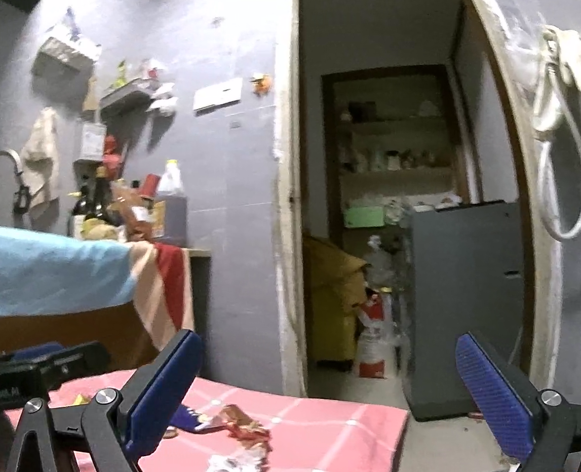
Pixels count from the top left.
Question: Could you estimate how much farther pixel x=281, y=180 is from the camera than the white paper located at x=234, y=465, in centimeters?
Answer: 60

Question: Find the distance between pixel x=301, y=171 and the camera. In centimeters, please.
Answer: 88

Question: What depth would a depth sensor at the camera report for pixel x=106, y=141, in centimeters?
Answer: 98

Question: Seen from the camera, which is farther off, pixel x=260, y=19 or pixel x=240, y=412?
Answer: pixel x=260, y=19

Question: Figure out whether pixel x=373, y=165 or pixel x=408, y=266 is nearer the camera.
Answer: pixel x=408, y=266

